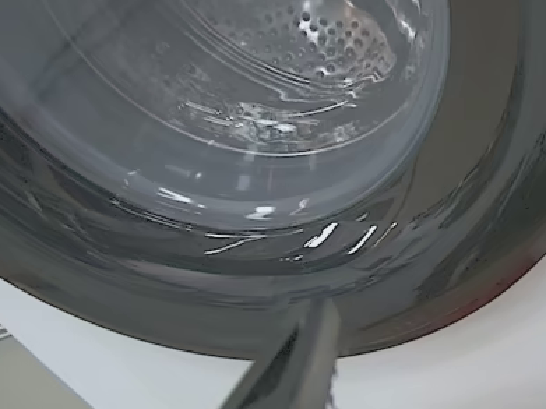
the surface at x=69, y=327-the surface at x=461, y=10 closer to camera = The surface at x=461, y=10
the surface at x=161, y=83 z distance from camera = 52.5 cm
the surface at x=256, y=143 camera range = 52.6 cm
camera range to the surface at x=254, y=143 = 52.7 cm
the surface at x=0, y=194 distance from lens = 54.9 cm
